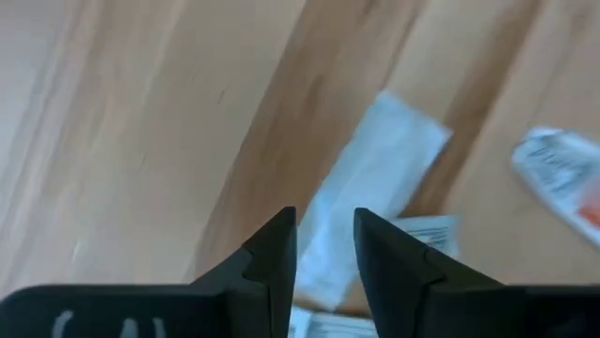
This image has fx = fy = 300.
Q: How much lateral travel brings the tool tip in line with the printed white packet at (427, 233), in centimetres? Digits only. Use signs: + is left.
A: -4.2
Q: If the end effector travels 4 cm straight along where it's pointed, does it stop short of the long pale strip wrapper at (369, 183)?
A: No.
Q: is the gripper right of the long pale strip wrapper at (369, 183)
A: No.
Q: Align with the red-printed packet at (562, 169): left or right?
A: right
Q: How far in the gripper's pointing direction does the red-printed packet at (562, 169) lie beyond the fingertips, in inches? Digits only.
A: 0.8
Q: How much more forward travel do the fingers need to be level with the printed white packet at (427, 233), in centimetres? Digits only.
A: 1.3
